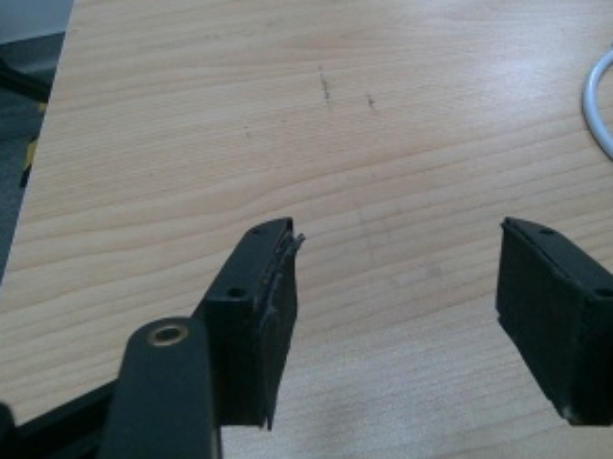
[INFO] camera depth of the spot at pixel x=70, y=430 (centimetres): 6.7
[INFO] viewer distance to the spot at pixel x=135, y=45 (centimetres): 29.0
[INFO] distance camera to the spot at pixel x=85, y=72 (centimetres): 27.9
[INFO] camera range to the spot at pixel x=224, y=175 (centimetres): 21.4
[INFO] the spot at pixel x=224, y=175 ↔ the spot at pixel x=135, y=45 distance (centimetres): 13.4
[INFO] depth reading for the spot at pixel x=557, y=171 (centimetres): 18.8
